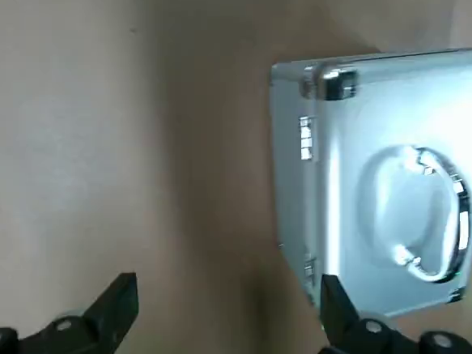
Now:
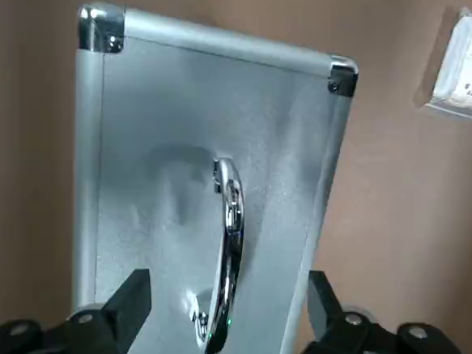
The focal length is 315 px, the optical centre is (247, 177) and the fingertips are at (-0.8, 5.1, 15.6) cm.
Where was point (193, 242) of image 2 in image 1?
[399, 211]
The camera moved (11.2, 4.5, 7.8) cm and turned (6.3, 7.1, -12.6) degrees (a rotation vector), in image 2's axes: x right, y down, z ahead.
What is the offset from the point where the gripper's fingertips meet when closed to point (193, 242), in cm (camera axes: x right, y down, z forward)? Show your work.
Same point in image 1: (399, 211)
Lens distortion: small
Corrected for the turn = (399, 211) rotated by (-6.3, -7.1, 12.6) degrees = (342, 271)
Shift in x = 342 - 193 = 149 px
Pixels from centre = 342 - 247 = 95 px
Depth = (focal length × move right - pixels from centre × move ahead) / shift = (315 × 11.2 - 95 × 7.8) / 149 = (3528 - 741) / 149 = 2787 / 149 = 18.7 cm
Right of the camera = (x - centre x) × depth / focal length = (193 - 247) × 18.7 / 315 = -3.2 cm
Down from the camera = (y - centre y) × depth / focal length = (242 - 177) × 18.7 / 315 = 3.9 cm
From the fingertips = (right, down, depth) - fingertips = (-3.2, 3.9, 18.7) - (-0.8, 5.1, 15.6) = (-2.4, -1.2, 3.1) cm
If I closed now, would that point be between the fingertips? no
